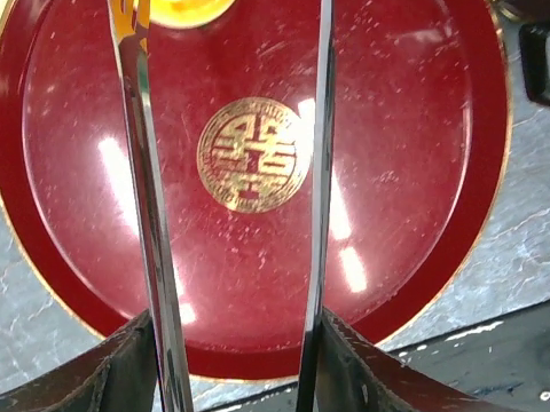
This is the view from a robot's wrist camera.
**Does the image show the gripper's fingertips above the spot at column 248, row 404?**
Yes.

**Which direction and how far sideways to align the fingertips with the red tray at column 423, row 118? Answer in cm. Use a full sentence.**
The sideways correction needed to align the end effector with the red tray at column 423, row 118 is 11.7 cm right.

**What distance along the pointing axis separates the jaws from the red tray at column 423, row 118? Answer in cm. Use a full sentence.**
Along the tool axis, the red tray at column 423, row 118 sits beyond the tool tip by 16.7 cm.

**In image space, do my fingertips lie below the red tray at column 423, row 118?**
Yes.

